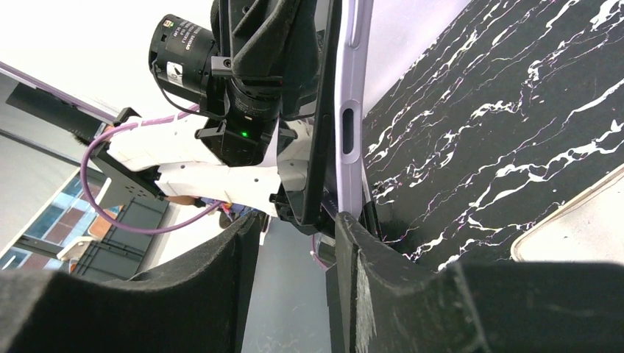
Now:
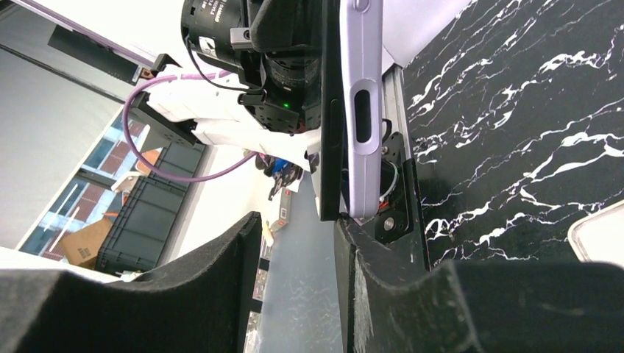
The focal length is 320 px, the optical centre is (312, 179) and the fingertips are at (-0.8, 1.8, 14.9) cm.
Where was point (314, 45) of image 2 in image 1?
[287, 78]
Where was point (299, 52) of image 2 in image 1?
[272, 83]
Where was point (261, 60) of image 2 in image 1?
[226, 91]
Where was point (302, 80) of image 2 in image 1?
[265, 110]
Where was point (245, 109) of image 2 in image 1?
[202, 143]
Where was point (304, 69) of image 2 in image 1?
[269, 100]
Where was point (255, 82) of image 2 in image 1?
[216, 112]
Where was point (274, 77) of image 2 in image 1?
[237, 107]
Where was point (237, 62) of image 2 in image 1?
[202, 89]
